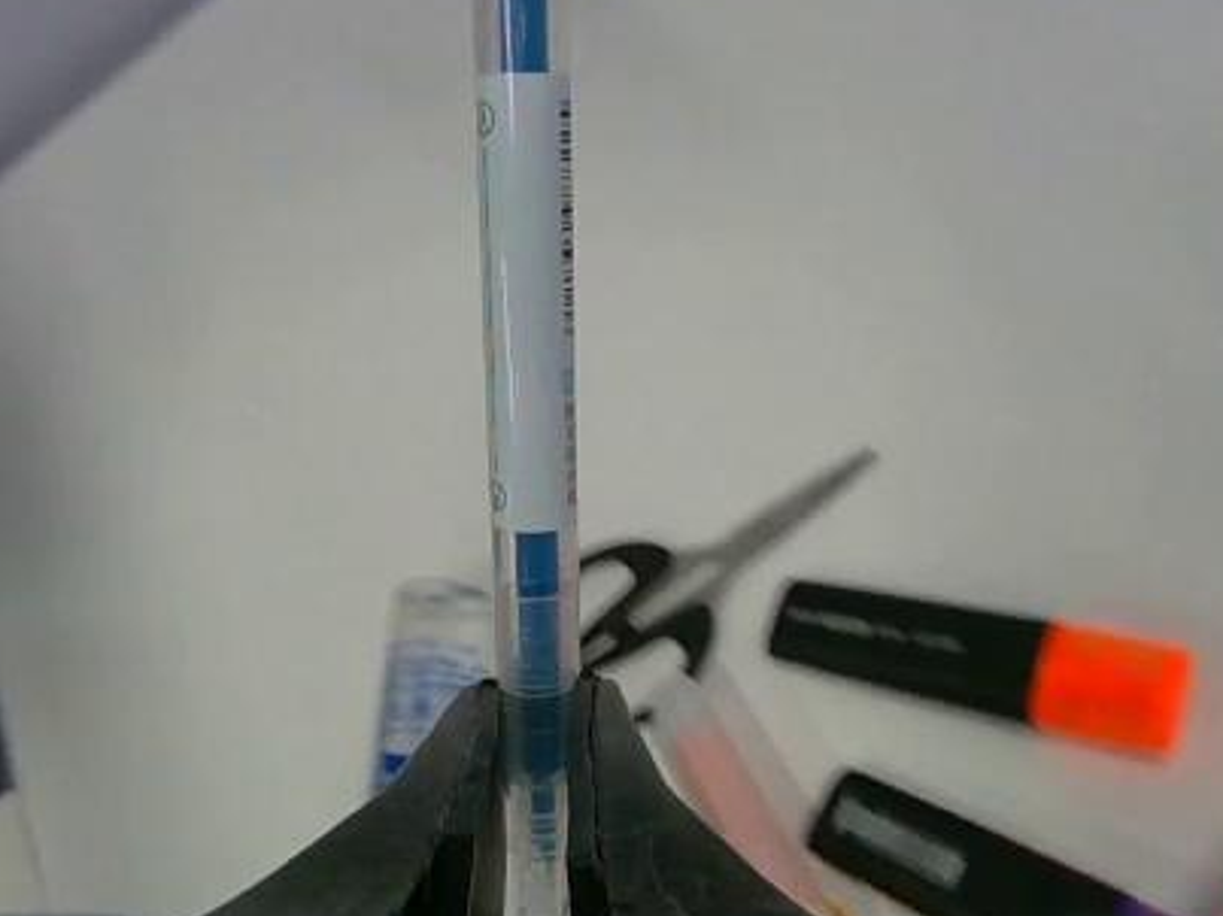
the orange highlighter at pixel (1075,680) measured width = 2.4 centimetres.
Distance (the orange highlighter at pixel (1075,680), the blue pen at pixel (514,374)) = 20.3 centimetres.
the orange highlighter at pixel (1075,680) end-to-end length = 10.2 centimetres.
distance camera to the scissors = 35.5 centimetres.
